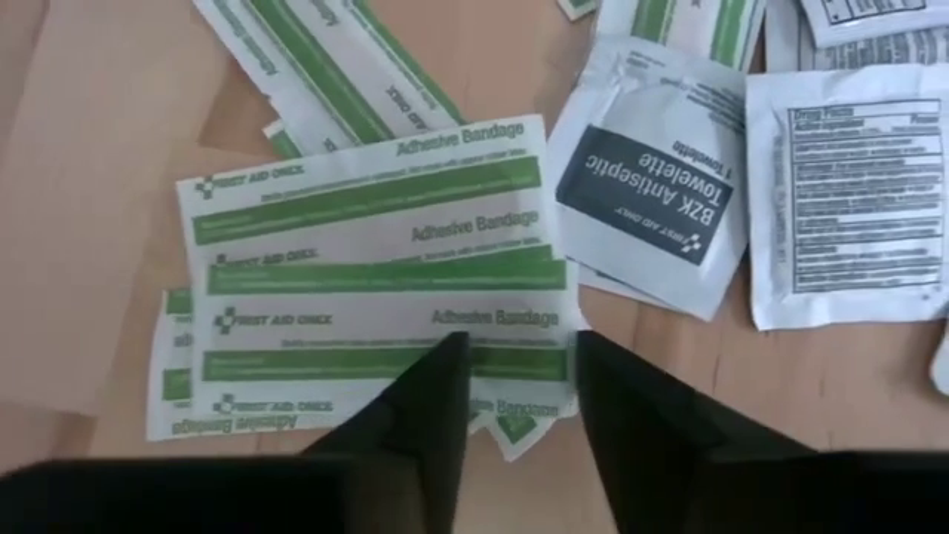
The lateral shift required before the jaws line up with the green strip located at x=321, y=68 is 4.0 centimeters to the left.
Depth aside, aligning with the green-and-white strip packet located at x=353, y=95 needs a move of 3.4 centimeters to the left and 5.4 centimeters up.
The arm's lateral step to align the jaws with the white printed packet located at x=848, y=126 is 5.8 centimeters to the right.
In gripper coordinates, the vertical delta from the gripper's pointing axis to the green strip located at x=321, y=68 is 5.9 centimeters up.
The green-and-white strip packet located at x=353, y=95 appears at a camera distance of 8.7 centimeters.
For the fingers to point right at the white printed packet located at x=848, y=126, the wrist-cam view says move up.
